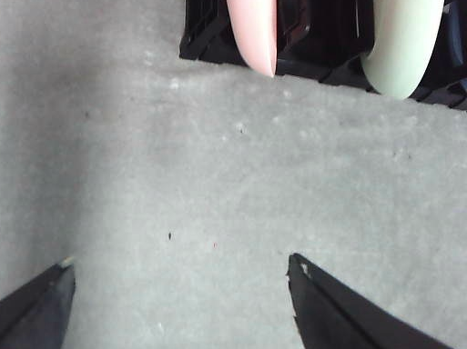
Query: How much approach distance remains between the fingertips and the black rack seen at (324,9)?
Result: 36.0 cm
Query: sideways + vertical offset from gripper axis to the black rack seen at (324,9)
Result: right: 14.7 cm, then up: 7.6 cm
